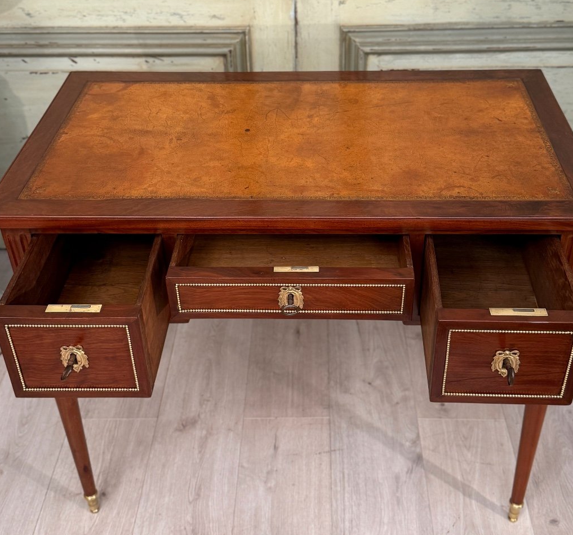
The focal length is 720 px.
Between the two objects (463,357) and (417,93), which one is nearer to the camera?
(463,357)

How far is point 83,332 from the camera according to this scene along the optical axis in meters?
1.13

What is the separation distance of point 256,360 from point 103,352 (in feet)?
2.21

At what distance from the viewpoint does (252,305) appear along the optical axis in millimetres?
1201

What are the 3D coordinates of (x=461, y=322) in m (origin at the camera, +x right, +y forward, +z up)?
(0.26, 1.08, -0.08)

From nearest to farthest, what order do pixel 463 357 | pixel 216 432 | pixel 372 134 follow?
1. pixel 463 357
2. pixel 372 134
3. pixel 216 432

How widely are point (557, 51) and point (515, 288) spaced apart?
78 centimetres

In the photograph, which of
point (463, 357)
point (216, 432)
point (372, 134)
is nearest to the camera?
point (463, 357)

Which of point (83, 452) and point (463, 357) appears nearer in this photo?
point (463, 357)

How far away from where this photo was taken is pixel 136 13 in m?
1.74

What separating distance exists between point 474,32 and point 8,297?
1.25 m

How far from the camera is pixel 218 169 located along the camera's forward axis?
1.28m

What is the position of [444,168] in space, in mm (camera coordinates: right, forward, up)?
(281, 1267, 175)

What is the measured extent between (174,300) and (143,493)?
0.51 m

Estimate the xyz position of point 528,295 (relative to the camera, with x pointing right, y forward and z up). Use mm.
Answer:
(441, 1302, -50)

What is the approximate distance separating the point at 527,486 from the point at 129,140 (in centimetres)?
103

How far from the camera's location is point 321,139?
1.35 meters

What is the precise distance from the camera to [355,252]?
1.32 metres

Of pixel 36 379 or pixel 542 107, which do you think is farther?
pixel 542 107

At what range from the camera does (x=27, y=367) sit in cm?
118

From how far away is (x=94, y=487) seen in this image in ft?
4.70

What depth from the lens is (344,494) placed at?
147cm

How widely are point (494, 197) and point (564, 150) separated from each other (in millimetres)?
220
